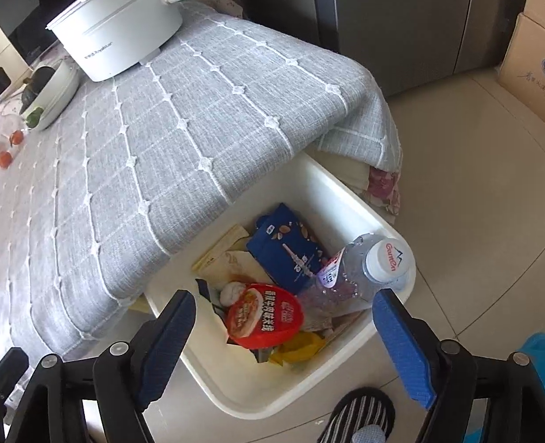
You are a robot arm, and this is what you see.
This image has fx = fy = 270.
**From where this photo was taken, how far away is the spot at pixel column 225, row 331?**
345 mm

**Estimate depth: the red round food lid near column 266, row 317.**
325 mm

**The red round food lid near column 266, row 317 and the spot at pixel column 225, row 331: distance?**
67 mm

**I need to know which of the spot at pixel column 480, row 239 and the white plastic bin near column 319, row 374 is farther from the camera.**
the spot at pixel column 480, row 239

